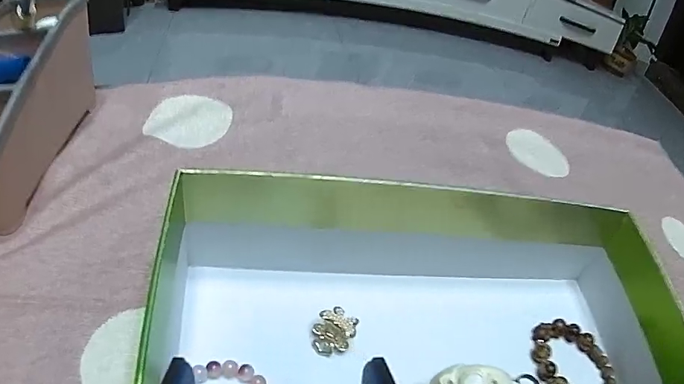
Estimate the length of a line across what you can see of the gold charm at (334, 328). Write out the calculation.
Actual span ≈ 2.5 cm
Edges: (322, 354), (344, 310)
Span in the image = sqrt((344 - 322)^2 + (354 - 310)^2) = 49 px
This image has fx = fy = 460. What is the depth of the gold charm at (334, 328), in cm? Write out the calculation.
Distance from the camera = focal length * actual span / span in the image = 460 * 2.5 / 49 = 23.5 cm
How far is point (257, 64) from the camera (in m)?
1.304
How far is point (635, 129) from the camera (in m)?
1.459
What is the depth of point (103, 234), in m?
0.269
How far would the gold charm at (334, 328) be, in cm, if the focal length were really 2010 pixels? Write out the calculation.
Distance from the camera = focal length * actual span / span in the image = 2010 * 2.5 / 49 = 102.6 cm
